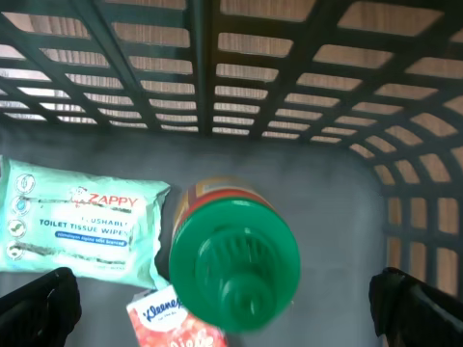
Q1. gripper right or left of the wipes pack at (x=74, y=226)?
a) left
b) right
A1. b)

Q2. Depth from the camera, the green-capped bottle at (x=233, y=262) as reference: is the small tissue pack at (x=173, y=326) closer or farther?
a) farther
b) closer
A2. a)

Q3. Horizontal position check: is the wipes pack at (x=74, y=226) right or left of the small tissue pack at (x=173, y=326) in the image?
a) right
b) left
A3. b)

Q4. Toward which side of the frame must the green-capped bottle at (x=233, y=262) be moved to get to the wipes pack at (x=74, y=226)? Pick left or right.
a) left
b) right
A4. a)

